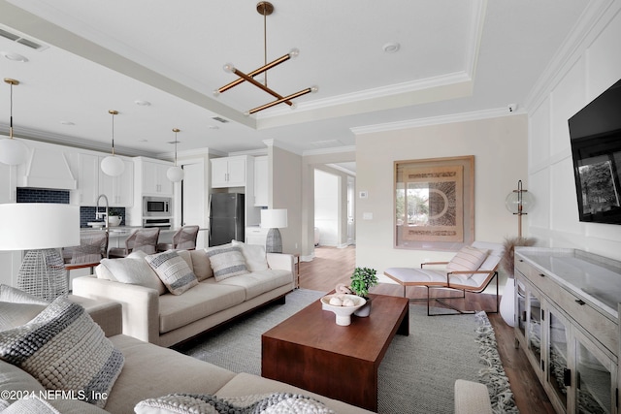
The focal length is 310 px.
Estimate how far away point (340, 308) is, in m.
2.12
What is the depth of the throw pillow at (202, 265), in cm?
335.4
